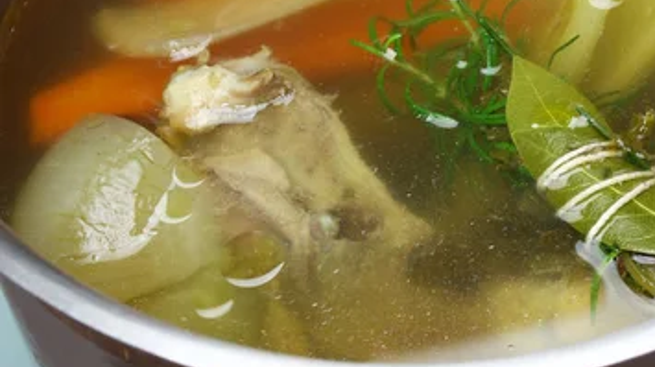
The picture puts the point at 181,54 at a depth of 30.6 inches.
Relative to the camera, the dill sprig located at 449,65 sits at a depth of 29.4 inches.
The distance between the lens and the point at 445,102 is 29.0 inches.
